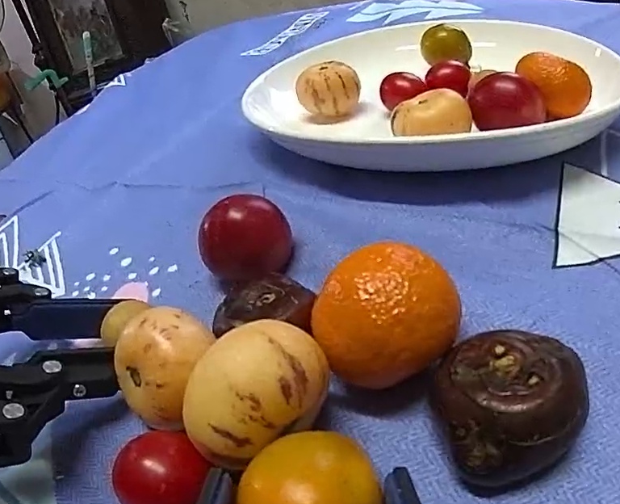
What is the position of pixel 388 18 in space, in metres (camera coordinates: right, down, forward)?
(0.091, -0.285, 0.546)

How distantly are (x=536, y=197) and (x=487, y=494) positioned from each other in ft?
0.499

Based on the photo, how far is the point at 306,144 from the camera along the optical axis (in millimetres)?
250

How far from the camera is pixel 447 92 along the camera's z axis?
0.787ft

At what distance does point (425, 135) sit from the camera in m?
0.235

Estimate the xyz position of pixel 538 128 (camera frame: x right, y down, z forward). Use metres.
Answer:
(0.101, -0.060, 0.203)

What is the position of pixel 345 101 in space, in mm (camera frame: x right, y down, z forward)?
(23, -99, 314)

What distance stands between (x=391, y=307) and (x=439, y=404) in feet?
0.099

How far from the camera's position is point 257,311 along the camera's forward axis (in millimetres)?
172

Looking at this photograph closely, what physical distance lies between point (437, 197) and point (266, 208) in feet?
0.276

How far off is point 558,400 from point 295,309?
92 mm

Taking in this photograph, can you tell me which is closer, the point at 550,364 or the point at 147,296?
the point at 550,364

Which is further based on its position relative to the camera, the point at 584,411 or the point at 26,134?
the point at 26,134

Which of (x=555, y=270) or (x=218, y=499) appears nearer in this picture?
(x=218, y=499)

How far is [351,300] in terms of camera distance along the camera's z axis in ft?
0.462

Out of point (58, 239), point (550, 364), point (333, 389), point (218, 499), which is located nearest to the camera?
point (218, 499)

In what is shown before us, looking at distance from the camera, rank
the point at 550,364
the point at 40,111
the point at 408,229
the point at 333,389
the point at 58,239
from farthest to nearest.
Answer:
the point at 40,111
the point at 58,239
the point at 408,229
the point at 333,389
the point at 550,364

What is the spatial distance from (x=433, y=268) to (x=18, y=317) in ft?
0.547

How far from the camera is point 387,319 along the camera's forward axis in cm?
13.4

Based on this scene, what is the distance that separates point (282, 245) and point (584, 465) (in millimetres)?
145

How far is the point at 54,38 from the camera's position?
1.682 m

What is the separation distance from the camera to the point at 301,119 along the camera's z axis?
0.334 metres

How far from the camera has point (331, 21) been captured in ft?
1.957
